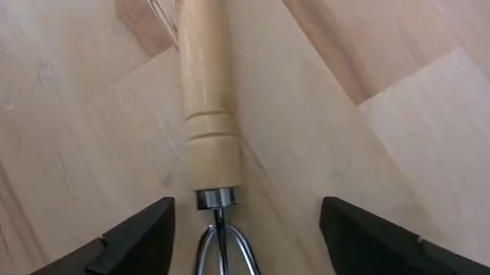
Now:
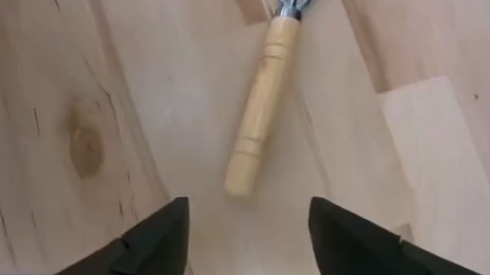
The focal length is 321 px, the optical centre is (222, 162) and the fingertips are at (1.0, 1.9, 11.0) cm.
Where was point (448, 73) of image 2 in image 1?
[462, 44]
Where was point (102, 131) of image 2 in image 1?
out of view
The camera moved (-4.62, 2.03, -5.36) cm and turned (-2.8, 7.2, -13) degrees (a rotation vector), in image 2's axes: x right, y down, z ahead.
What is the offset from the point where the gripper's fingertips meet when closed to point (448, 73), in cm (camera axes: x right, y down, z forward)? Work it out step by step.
Match in image 1: (462, 44)
Lens distortion: small
With the camera's turn undone = (462, 44) rotated by (2.8, -7.2, 13) degrees = (427, 86)
Disparity in x = 427 − 448 = -21 px
Pixels from centre = 427 − 222 = 205 px
Depth = (focal length × move right − pixels from centre × move ahead) ÷ disparity = (321 × (-4.62) − 205 × (-5.36)) ÷ (-21) = (-1483.02 − (-1098.8)) ÷ (-21) = -384.22 ÷ (-21) = 18.3 cm
Right of the camera ≈ 13.1 cm
Down from the camera ≈ -5.2 cm
From the fingertips = (right, down, depth) − fingertips = (13.1, -5.2, 18.3) − (1.0, 1.9, 11.0) = (12.1, -7.1, 7.3) cm
Would closing now pinch that exact spot? no
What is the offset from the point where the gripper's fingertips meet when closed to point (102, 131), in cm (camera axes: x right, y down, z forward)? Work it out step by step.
Match in image 1: out of view, so can't triangulate
Depth by eye ≈ 16.0 cm
Right of the camera = (x − centre x) × depth ÷ focal length = (102 − 222) × 16.0 ÷ 321 = -6.0 cm
Down from the camera = (y − centre y) × depth ÷ focal length = (131 − 162) × 16.0 ÷ 321 = -1.5 cm
From the fingertips = (right, down, depth) − fingertips = (-6.0, -1.5, 16.0) − (1.0, 1.9, 11.0) = (-7.0, -3.4, 5.0) cm
Would closing now pinch that exact spot? no
